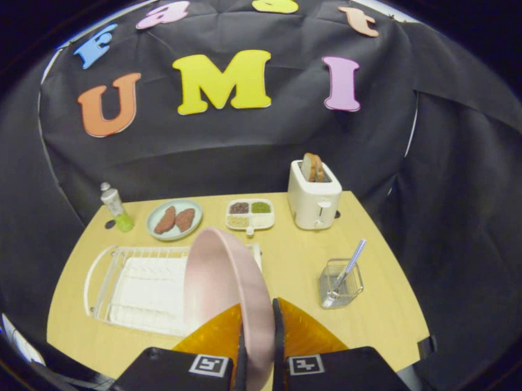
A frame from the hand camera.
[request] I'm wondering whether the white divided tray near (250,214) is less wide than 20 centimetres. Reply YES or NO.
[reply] YES.
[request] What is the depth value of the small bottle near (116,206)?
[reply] The depth is 53.0 centimetres.
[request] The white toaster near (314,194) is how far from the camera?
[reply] 54.2 centimetres from the camera.
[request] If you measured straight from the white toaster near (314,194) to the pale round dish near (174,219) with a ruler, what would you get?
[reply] They're about 47.8 centimetres apart.
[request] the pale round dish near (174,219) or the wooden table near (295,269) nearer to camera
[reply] Should be the wooden table.
